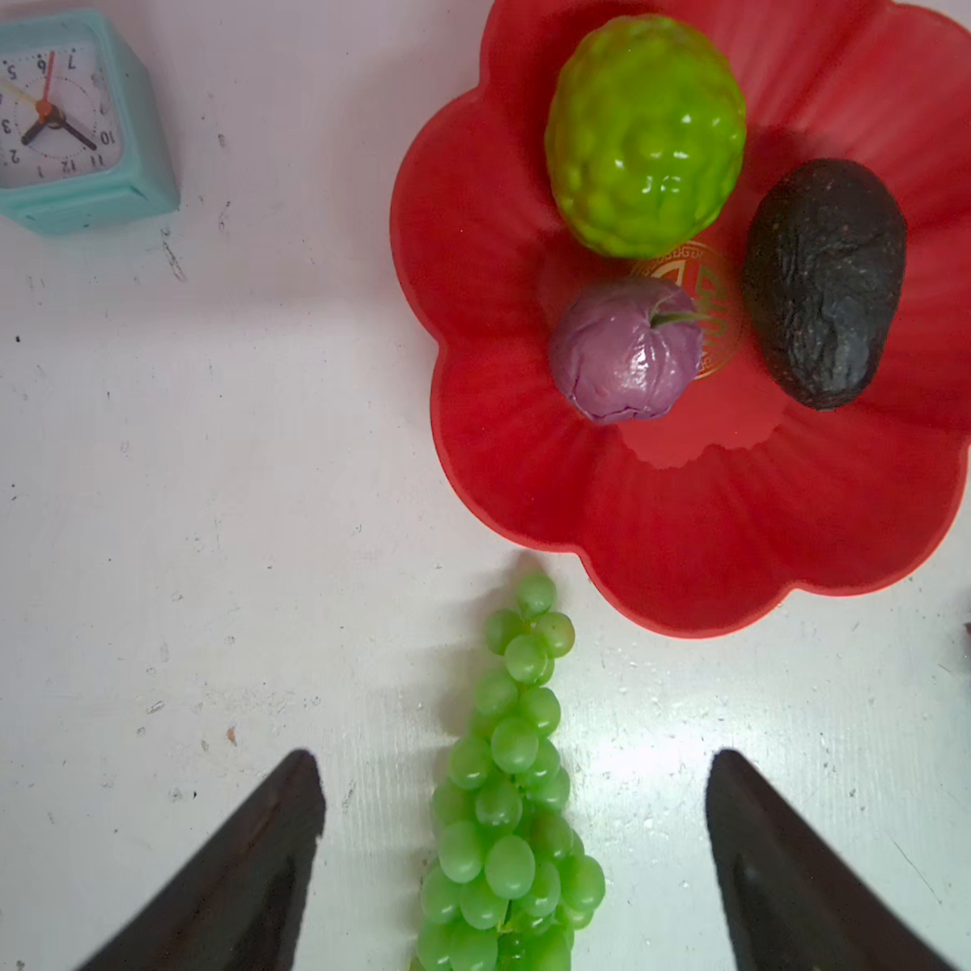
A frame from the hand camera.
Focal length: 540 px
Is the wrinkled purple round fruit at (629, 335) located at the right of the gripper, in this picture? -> yes
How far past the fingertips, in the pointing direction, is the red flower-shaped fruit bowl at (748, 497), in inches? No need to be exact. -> ~6 inches
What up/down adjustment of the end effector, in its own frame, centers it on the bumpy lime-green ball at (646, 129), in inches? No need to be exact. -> 4 inches up
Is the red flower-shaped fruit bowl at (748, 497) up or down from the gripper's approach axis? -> down
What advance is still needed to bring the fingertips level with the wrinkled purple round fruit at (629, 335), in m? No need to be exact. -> ~0.13 meters
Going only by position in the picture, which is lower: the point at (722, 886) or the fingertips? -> the point at (722, 886)
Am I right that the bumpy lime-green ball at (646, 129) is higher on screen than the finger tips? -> yes
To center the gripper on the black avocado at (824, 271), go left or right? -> right
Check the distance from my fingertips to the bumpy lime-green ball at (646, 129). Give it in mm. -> ~190 millimeters
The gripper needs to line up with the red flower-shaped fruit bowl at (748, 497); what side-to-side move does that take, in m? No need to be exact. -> 0.11 meters right
